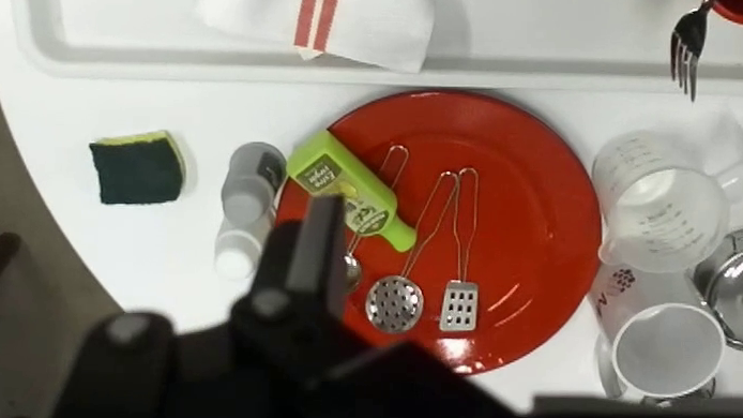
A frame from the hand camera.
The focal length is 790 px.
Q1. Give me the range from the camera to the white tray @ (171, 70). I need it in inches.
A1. About 22.4 inches.

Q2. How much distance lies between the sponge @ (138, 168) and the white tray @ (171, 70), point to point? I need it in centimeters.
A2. About 9.1 centimeters.

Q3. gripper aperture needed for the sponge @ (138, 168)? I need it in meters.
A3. About 0.071 meters.

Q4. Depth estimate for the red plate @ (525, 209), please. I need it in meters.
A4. About 0.601 meters.

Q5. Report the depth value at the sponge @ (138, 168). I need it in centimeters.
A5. About 60.9 centimeters.

